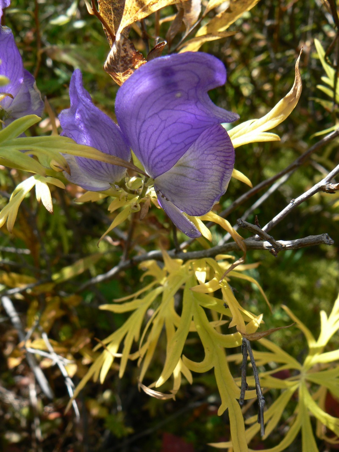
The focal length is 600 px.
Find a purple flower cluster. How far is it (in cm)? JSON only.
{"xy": [159, 133], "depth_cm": 13.4}
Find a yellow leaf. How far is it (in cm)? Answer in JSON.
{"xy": [270, 119], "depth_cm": 14.8}
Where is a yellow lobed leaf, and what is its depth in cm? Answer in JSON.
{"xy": [178, 335], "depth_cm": 16.5}
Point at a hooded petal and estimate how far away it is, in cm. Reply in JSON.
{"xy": [169, 107], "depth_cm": 13.0}
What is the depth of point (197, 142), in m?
0.14
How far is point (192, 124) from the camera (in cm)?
13.2
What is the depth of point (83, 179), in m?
0.15
